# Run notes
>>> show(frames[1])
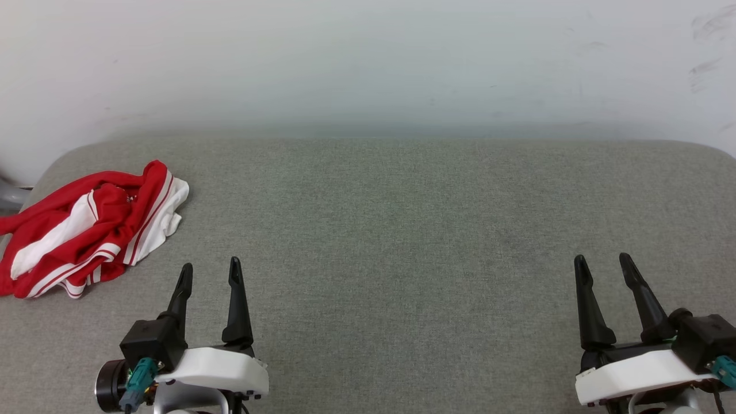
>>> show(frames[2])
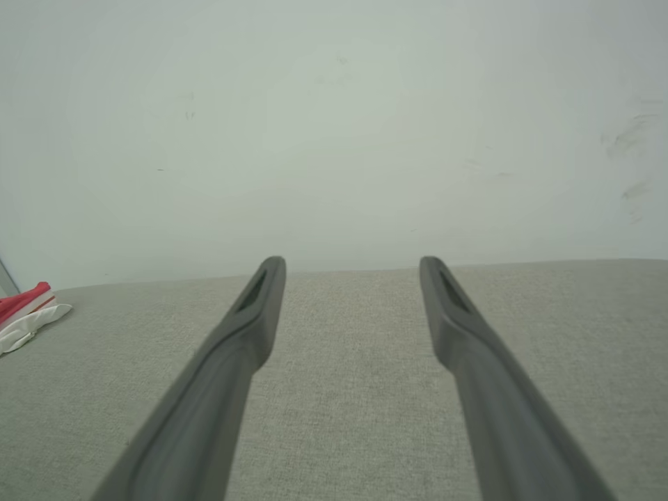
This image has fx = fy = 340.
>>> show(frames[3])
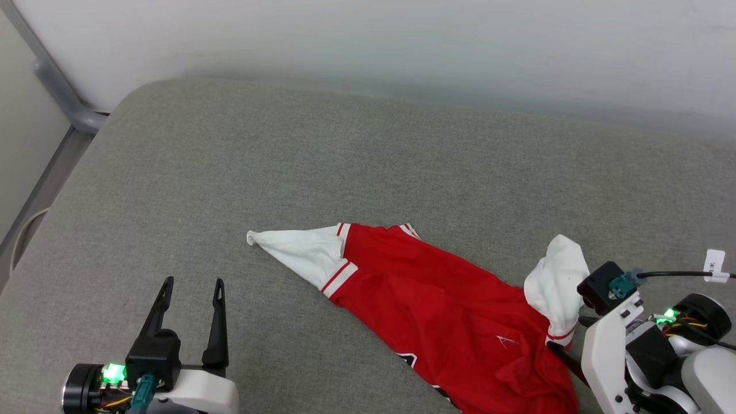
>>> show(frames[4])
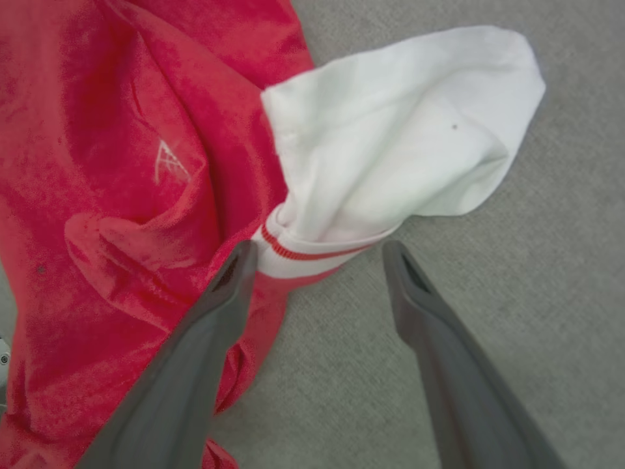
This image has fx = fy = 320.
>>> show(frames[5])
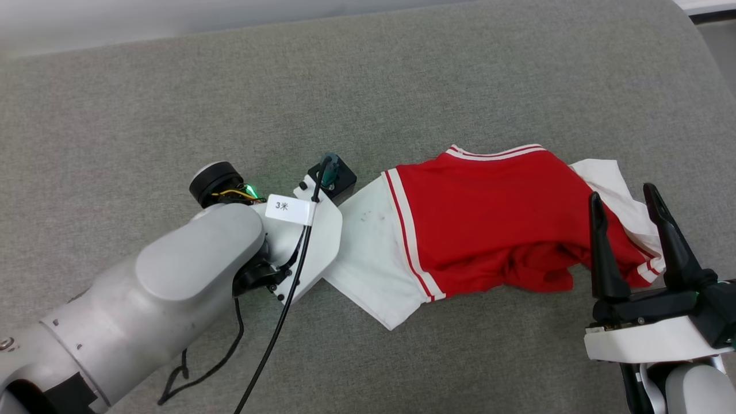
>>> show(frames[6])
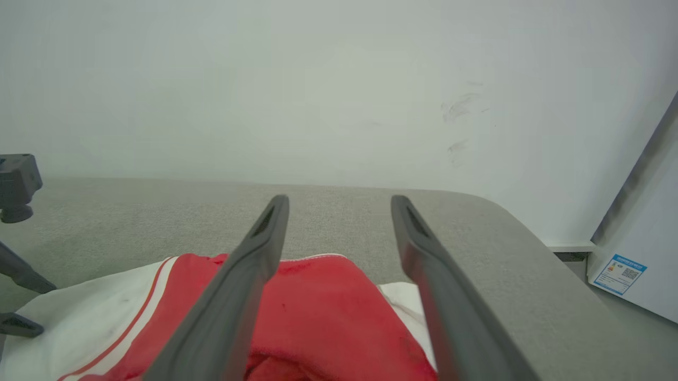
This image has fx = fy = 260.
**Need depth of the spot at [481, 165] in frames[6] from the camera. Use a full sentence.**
The spot at [481, 165] in frames[6] lies at roughly 647 mm from the camera.

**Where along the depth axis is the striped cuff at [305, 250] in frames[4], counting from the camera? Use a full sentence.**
The striped cuff at [305, 250] in frames[4] appears at a camera distance of 103 mm.

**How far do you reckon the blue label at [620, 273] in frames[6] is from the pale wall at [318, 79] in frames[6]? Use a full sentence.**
The distance from the blue label at [620, 273] in frames[6] to the pale wall at [318, 79] in frames[6] is 897 mm.

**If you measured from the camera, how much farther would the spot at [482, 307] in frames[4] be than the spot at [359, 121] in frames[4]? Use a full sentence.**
Relative to the spot at [359, 121] in frames[4], the spot at [482, 307] in frames[4] is further back by 48 mm.

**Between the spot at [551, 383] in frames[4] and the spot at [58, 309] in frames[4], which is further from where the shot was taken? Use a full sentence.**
From the camera's viewpoint, the farther of the spot at [58, 309] in frames[4] and the spot at [551, 383] in frames[4] is the spot at [551, 383] in frames[4].

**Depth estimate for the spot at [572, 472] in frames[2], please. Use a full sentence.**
Looking through the camera, the spot at [572, 472] in frames[2] is about 49 mm away.

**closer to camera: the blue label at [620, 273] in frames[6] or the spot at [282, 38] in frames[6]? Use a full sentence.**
Weighing the blue label at [620, 273] in frames[6] against the spot at [282, 38] in frames[6] for camera distance, the nearer is the spot at [282, 38] in frames[6].

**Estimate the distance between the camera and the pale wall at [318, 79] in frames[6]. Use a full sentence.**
The pale wall at [318, 79] in frames[6] has a depth from the camera of 545 mm.

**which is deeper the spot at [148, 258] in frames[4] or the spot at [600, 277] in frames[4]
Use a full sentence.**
Between the spot at [148, 258] in frames[4] and the spot at [600, 277] in frames[4], the more distant from the lens is the spot at [600, 277] in frames[4].

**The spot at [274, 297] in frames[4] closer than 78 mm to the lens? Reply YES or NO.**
NO

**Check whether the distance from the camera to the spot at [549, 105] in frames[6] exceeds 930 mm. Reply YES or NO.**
NO

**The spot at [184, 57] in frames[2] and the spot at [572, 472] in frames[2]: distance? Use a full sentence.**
As the crow flies, the spot at [184, 57] in frames[2] to the spot at [572, 472] in frames[2] is 729 mm.

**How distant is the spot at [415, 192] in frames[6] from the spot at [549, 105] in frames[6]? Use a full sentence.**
A string stretched from the spot at [549, 105] in frames[6] to the spot at [415, 192] in frames[6] would measure 427 mm.

